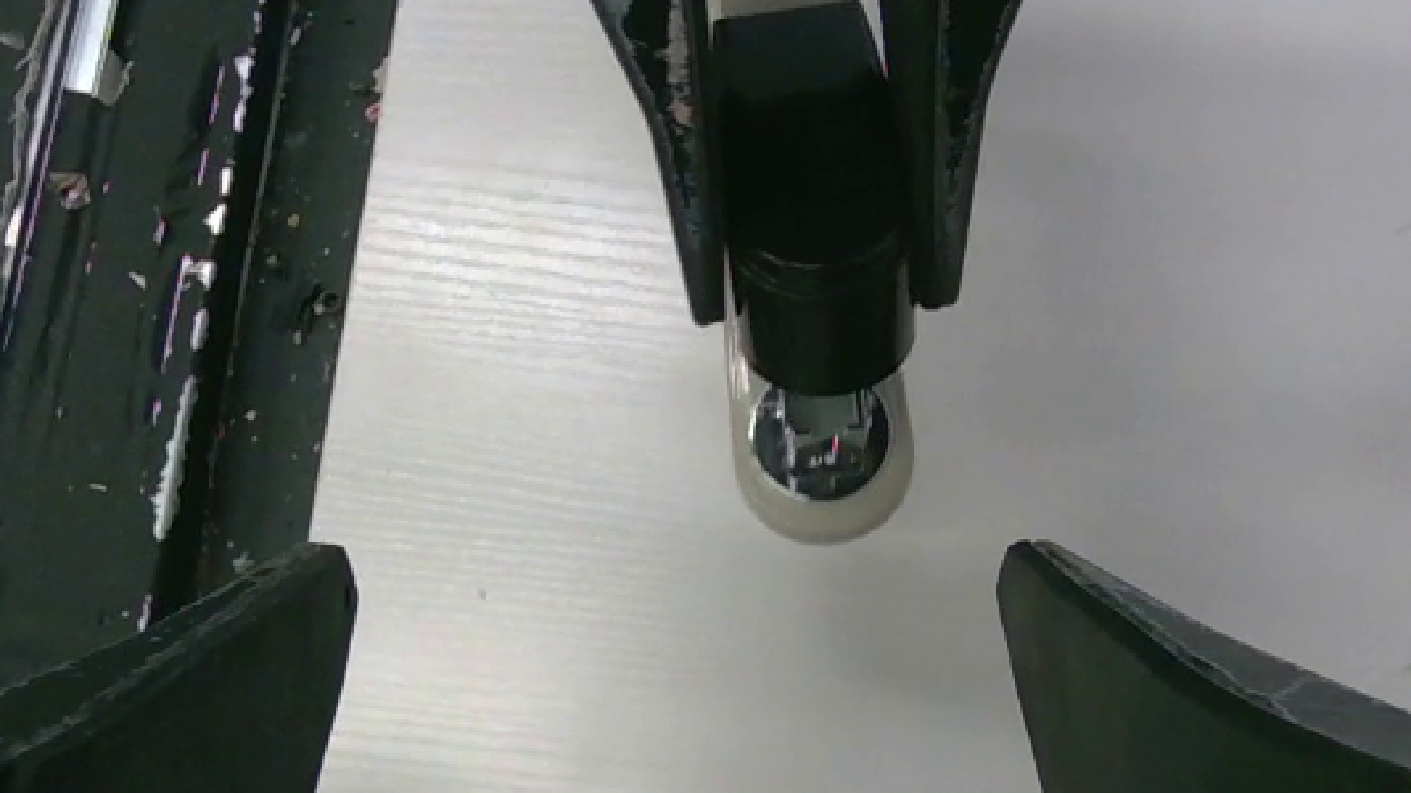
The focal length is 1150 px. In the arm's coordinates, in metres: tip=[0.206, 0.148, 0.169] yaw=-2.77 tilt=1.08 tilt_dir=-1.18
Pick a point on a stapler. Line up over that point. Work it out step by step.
Stapler: pixel (820, 458)
Spot straight below the gripper: (703, 611)
Offset right in the image ≈ 0.023 m
Offset up in the image ≈ 0.022 m
Image right, in the arm's axes = (cos(yaw), sin(yaw)) = (cos(-2.77), sin(-2.77)) = (-0.932, -0.363)
Image up, in the arm's axes = (-sin(yaw), cos(yaw)) = (0.363, -0.932)
Move = offset right × image right + offset up × image up = 0.023 × (-0.932, -0.363) + 0.022 × (0.363, -0.932) = (-0.013, -0.029) m
Target = tip + move = (0.206, 0.148) + (-0.013, -0.029) = (0.193, 0.119) m
Distance to move = √((-0.013)² + (-0.029)²) = 0.032 m
Lined up already (within 0.02 m)? 0.032 ≥ 0.02, so no
